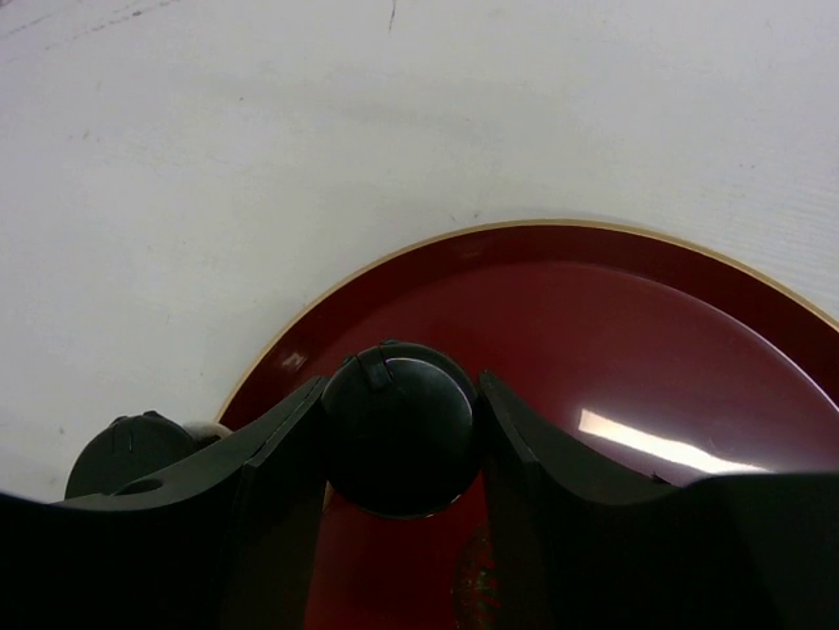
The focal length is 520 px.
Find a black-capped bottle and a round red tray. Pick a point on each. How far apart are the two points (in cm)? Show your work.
Black-capped bottle: pixel (396, 440), depth ≈ 12.1 cm
Round red tray: pixel (629, 302), depth ≈ 22.6 cm
Offset in the image plane ≈ 10.4 cm
Depth offset = 22.6 − 12.1 = 10.5 cm
Straight-line distance = √(offset in the image plane² + depth offset²) = √(10.4² + 10.5²) = 14.8 cm
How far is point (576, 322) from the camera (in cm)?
22.9
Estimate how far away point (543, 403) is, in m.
0.22
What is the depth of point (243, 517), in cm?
7.5
